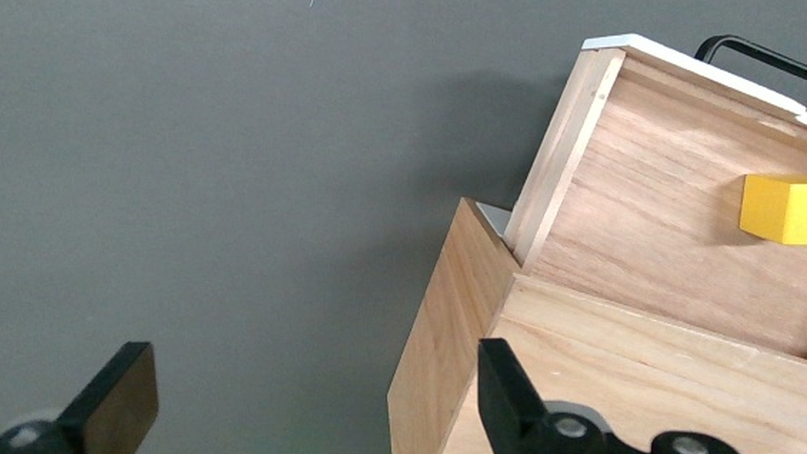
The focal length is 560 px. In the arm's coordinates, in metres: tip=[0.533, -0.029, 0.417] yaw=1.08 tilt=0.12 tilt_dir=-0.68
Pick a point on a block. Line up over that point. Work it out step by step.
Block: pixel (776, 209)
Spot straight below the gripper: (353, 143)
Offset right in the picture: about 0.339 m
Offset up in the picture: about -0.034 m
Picture right, in the arm's axes = (cos(yaw), sin(yaw)) = (cos(1.08), sin(1.08)) = (0.471, 0.882)
Picture up, in the arm's axes = (-sin(yaw), cos(yaw)) = (-0.882, 0.471)
Move = offset right * picture right + offset up * picture up = 0.339 * (0.471, 0.882) + (-0.034) * (-0.882, 0.471) = (0.190, 0.283) m
Goal = tip + move = (0.533, -0.029) + (0.190, 0.283) = (0.723, 0.254) m
Length of the move = sqrt(0.190^2 + 0.283^2) = 0.341 m
Lined up before the move (within 0.02 m)? 0.341 >= 0.02, so no
